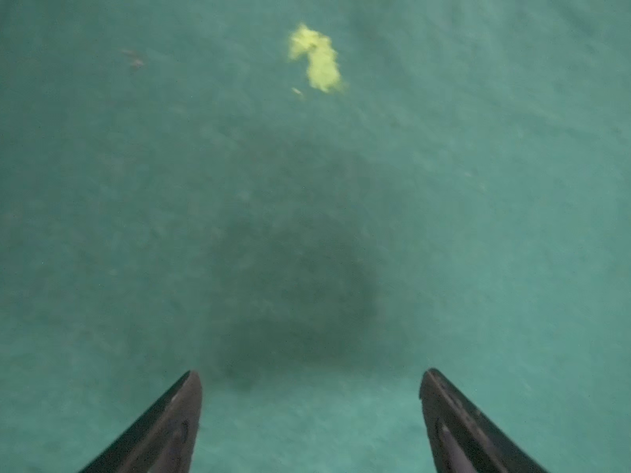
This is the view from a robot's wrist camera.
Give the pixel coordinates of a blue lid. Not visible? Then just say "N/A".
N/A
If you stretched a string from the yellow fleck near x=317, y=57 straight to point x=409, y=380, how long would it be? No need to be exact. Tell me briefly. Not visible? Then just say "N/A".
It's about 15 cm.
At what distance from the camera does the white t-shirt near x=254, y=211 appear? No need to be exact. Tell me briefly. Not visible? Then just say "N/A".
N/A
